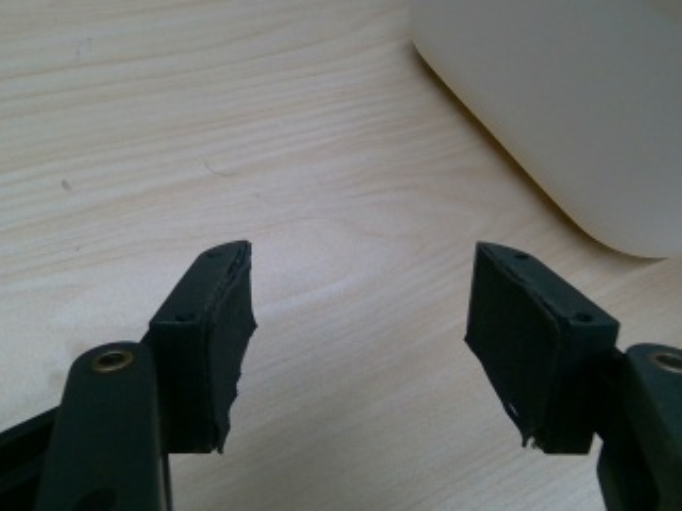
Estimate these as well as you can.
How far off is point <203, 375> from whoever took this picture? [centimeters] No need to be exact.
7 centimeters

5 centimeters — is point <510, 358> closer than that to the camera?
no

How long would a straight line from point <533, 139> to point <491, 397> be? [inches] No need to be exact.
4 inches

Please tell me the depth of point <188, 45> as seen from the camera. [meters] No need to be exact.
0.22 meters

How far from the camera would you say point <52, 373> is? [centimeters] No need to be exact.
13 centimeters

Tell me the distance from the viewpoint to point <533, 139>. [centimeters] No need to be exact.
18 centimeters

